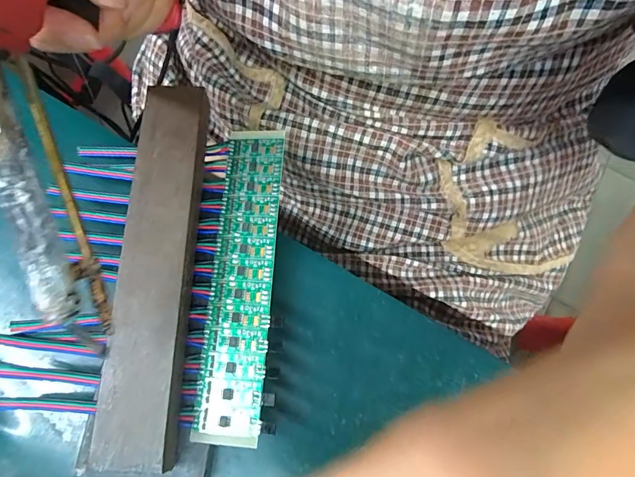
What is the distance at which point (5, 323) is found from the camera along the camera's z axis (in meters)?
0.211

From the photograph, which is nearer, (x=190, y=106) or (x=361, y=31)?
(x=361, y=31)

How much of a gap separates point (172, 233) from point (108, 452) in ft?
0.321

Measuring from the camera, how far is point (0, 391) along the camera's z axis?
0.200m

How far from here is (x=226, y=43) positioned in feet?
0.940

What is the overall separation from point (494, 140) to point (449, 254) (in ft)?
0.328

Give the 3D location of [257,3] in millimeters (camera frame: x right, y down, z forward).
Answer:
(-31, -119, 201)

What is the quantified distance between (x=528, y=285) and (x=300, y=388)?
0.768 feet

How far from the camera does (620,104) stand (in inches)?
7.49

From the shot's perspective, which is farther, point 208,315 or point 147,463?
point 208,315

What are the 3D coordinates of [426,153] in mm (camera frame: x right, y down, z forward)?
(71, -55, 263)

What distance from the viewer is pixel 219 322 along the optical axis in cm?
20.0

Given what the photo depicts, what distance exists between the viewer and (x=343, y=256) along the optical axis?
309 millimetres

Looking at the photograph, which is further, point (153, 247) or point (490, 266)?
point (490, 266)

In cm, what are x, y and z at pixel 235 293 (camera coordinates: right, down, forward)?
(-4.3, 2.8, 20.4)

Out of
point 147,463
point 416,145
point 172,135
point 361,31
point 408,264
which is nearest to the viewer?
point 147,463

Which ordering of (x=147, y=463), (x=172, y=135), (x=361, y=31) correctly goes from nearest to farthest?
(x=147, y=463) → (x=361, y=31) → (x=172, y=135)

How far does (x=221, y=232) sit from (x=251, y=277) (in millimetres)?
31

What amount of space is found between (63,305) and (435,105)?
225mm

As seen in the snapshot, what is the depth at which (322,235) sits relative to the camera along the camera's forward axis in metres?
0.326

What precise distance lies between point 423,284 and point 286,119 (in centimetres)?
16.0

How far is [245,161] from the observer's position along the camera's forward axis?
0.227 meters

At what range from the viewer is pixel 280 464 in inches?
7.81
